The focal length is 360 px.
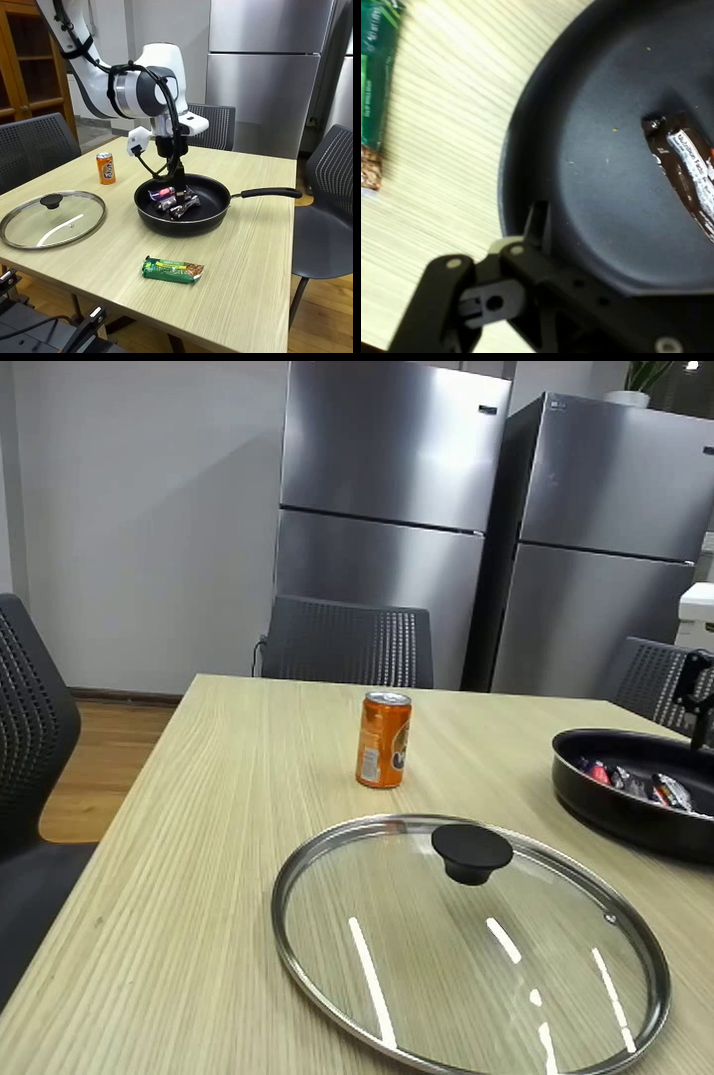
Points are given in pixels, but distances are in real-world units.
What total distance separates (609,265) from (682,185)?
0.311 feet

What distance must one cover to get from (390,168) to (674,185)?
0.202 meters

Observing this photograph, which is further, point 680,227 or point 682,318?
point 680,227

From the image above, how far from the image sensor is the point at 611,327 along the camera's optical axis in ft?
0.241

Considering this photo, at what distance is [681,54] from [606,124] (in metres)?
0.063

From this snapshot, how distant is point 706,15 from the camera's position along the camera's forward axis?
19.7cm

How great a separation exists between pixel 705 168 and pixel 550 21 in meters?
0.131

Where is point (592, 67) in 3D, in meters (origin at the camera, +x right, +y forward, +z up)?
(0.034, 0.217, 0.067)

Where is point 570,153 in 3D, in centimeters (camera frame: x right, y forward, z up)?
(2.3, 24.5, 1.6)

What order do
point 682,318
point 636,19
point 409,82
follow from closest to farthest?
point 682,318
point 636,19
point 409,82

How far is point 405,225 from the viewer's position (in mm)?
296

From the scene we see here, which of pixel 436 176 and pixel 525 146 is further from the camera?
pixel 436 176

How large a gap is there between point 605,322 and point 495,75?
0.626 ft

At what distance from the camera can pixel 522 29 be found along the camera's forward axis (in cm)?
22.0

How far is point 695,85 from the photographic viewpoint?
0.708ft

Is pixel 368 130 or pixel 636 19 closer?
pixel 636 19

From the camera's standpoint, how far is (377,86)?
0.766 feet

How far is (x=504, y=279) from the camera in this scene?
10.6cm

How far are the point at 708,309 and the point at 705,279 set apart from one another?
8.64 inches

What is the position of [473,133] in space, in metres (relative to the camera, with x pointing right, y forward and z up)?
(-0.044, 0.255, 0.030)

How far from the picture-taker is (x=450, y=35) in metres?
0.228

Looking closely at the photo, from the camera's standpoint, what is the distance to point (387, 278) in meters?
0.323

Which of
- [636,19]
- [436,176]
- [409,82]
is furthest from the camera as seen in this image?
[436,176]
